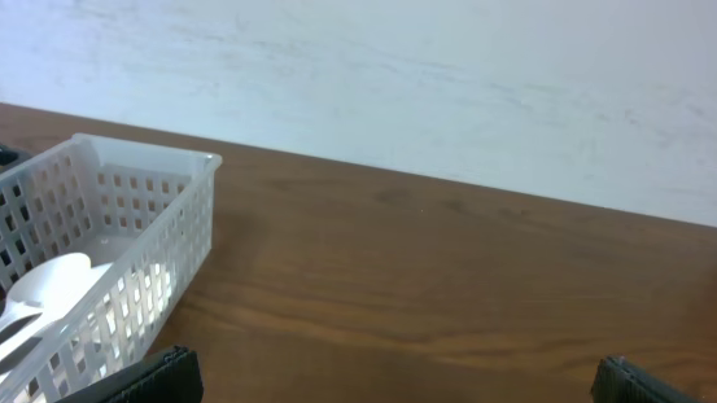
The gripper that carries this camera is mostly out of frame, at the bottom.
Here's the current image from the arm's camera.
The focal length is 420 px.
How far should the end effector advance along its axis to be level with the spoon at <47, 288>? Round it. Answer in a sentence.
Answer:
Ignoring sideways offset, the spoon at <47, 288> is ahead of the fingertips along the tool axis by 19 cm.
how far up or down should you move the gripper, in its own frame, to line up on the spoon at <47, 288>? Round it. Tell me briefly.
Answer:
It's 9 cm down in the gripper's frame.
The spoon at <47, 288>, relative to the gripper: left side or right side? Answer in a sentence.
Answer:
To reach the spoon at <47, 288>, the hand has to go left.
